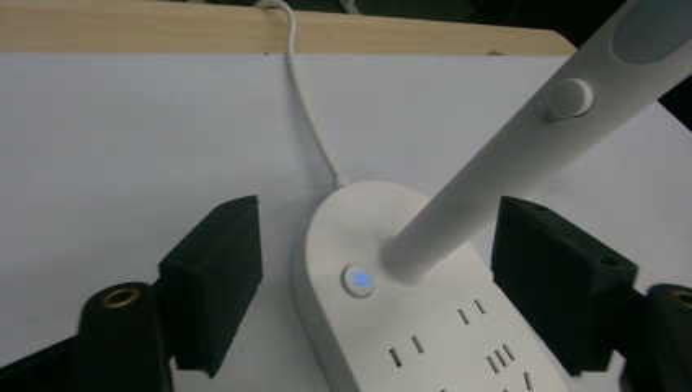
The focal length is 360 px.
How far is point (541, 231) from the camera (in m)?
0.08
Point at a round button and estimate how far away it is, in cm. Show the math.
Pixel: (356, 276)
Opposite edges: (352, 264), (363, 297)
Size in the image = sqrt((363 - 352)^2 + (297 - 264)^2) = 35 px
Actual size: about 1.5 cm
Distance from the camera = focal length * actual size / size in the image = 360 * 1.5 / 35 = 15.4 cm
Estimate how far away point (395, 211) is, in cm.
19.3
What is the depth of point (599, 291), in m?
0.07
